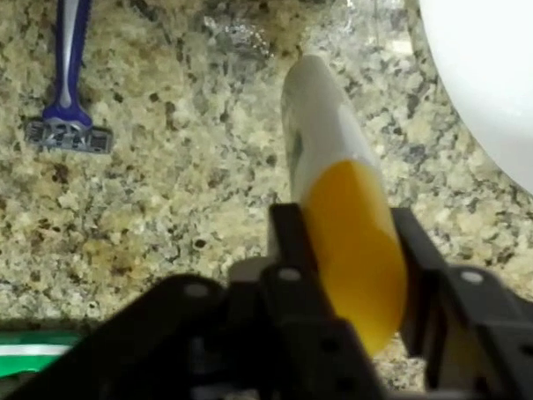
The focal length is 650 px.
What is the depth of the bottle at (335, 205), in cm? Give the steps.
Actual size ≈ 2.1 cm
Edge pixels: (303, 217), (383, 189)
Size in pixels = √((383 - 303)² + (217 - 189)²) = 85 px
Depth = focal length · actual size / size in pixels = 650 · 2.1 / 85 = 16.1 cm
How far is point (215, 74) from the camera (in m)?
0.290
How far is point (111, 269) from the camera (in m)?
0.339
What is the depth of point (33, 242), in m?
0.333
